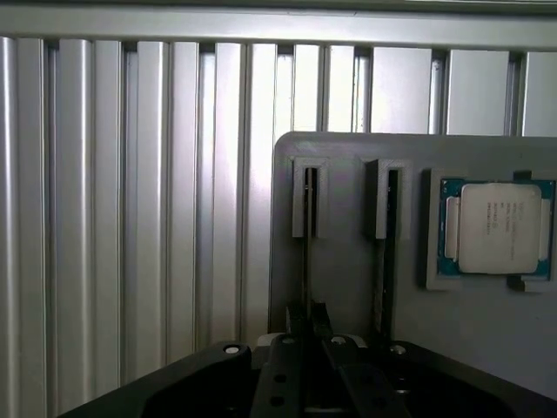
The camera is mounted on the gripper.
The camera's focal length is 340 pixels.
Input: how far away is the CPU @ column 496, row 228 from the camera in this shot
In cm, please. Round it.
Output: 15 cm
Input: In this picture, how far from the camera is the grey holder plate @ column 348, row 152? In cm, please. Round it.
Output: 17 cm
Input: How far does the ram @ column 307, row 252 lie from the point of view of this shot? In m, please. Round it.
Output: 0.15 m
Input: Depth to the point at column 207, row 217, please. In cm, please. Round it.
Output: 18 cm
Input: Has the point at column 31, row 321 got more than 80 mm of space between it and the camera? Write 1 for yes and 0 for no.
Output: 1
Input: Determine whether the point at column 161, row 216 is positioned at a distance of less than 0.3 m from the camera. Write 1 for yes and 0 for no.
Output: 1
